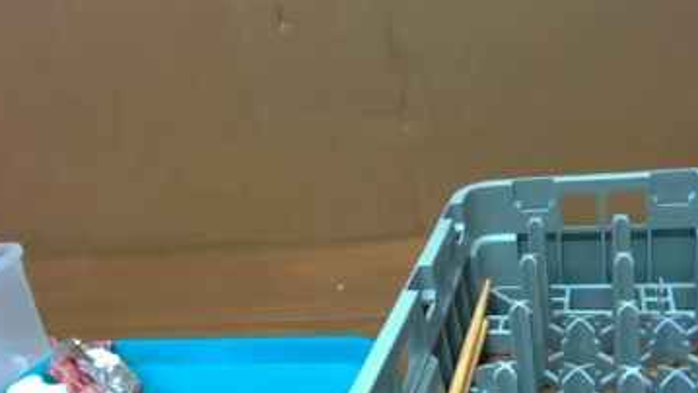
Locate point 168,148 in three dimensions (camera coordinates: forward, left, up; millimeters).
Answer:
(692, 189, 49)

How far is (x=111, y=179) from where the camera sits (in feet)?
2.396

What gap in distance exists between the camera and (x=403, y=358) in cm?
32.9

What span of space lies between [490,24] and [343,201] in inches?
8.90

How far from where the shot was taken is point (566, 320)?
41.6cm

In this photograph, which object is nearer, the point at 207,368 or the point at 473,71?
the point at 207,368

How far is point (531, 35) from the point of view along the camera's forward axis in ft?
1.769

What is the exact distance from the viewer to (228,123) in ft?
2.160

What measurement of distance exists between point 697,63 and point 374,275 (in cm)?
33.0

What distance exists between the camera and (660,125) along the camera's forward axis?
533 mm

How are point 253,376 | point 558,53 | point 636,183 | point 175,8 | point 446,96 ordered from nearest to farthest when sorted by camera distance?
point 636,183, point 253,376, point 558,53, point 446,96, point 175,8

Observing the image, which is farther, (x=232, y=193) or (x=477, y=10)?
(x=232, y=193)

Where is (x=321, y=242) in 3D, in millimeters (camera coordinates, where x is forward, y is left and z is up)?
(677, 28, -50)

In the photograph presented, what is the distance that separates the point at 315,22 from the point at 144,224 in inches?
12.41

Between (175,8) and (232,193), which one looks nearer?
(175,8)

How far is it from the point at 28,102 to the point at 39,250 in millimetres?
189

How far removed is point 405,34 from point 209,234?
314 mm

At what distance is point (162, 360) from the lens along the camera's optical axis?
1.639 feet

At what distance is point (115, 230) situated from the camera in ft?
2.485

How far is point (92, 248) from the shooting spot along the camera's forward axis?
2.550ft

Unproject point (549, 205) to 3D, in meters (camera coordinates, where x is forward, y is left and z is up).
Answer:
(0.439, -0.143, -0.006)

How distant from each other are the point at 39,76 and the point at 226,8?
23.7 cm

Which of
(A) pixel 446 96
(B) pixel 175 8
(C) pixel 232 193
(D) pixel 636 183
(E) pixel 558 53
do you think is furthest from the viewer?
(C) pixel 232 193
